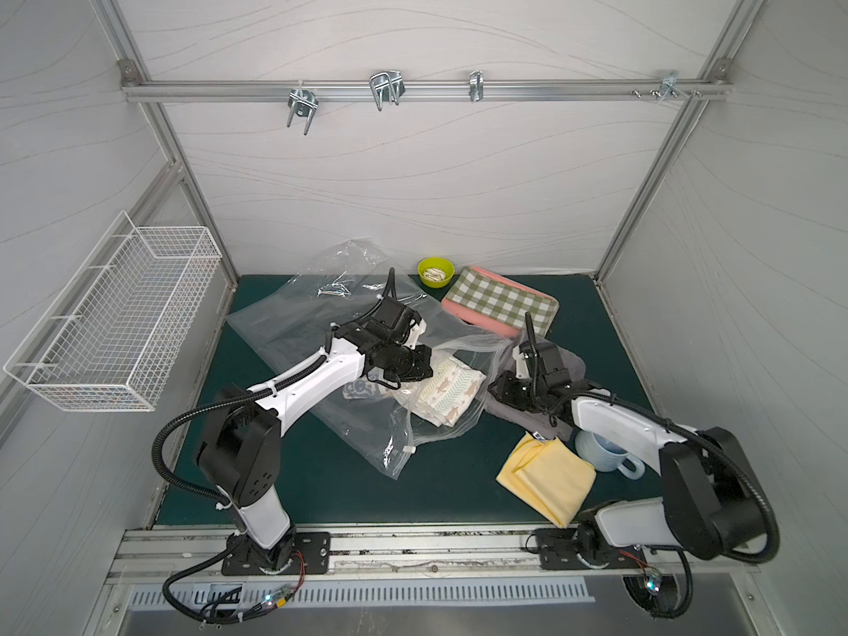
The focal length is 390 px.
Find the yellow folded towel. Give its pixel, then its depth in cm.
(550, 476), 84.0 cm
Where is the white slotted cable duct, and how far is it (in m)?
(304, 592), 0.717 m
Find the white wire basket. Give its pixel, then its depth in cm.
(113, 339), 69.7 cm
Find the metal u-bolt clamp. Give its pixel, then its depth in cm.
(301, 101), 80.2 cm
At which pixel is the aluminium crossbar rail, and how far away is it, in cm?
(134, 90), 78.4 cm
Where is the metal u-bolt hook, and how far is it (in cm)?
(385, 86), 78.6 cm
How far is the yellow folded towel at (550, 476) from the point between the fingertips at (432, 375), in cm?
33.6
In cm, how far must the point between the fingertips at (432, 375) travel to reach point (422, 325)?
11.4
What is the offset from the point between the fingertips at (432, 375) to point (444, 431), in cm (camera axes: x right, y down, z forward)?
3.4, 13.9, 5.5
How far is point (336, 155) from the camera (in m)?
0.957
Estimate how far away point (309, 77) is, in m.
0.812
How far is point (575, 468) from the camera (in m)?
0.853
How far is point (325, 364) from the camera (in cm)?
55.9
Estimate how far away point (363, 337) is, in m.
0.633
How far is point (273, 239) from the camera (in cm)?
114.6
